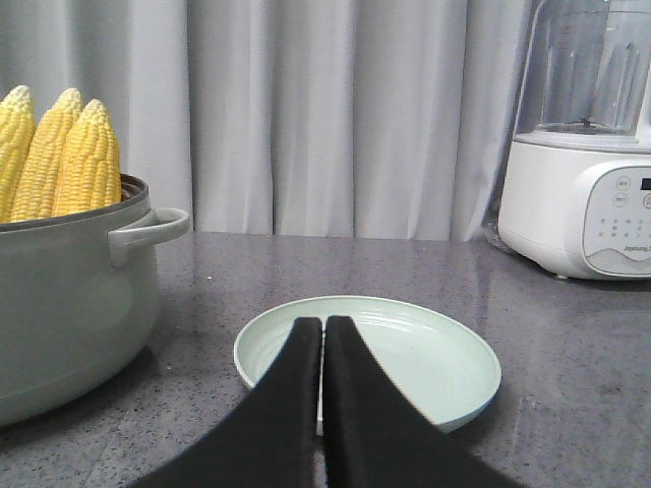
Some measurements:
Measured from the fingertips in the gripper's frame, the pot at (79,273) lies 14.7 cm left, 6.6 cm down and 17.8 cm forward.
